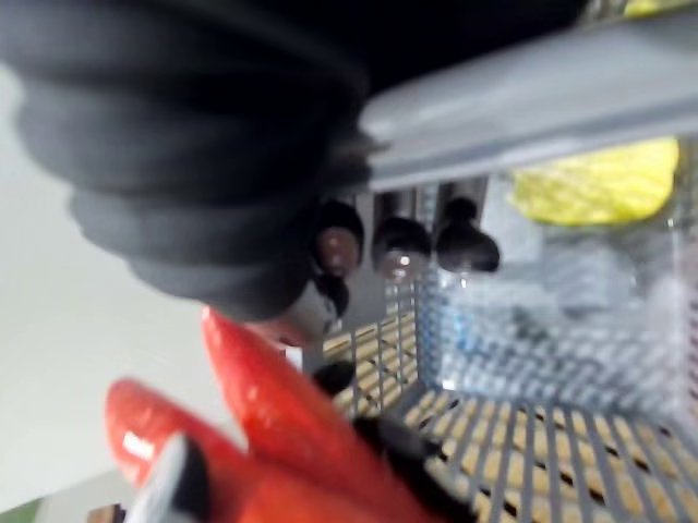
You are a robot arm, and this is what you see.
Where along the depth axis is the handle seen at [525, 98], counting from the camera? 49 mm
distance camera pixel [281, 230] 63 mm
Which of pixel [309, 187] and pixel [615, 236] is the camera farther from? pixel [615, 236]
